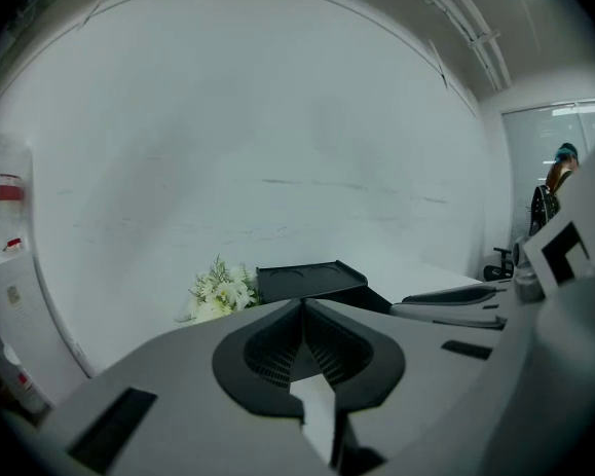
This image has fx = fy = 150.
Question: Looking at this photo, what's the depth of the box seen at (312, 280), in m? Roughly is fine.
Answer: approximately 0.36 metres

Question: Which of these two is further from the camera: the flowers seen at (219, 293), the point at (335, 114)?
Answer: the point at (335, 114)

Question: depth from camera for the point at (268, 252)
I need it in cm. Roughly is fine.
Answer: approximately 43 centimetres

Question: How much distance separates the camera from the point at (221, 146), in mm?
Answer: approximately 335 millimetres

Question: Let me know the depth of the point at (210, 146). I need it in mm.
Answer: approximately 327 millimetres

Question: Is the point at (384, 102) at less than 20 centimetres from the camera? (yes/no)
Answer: no

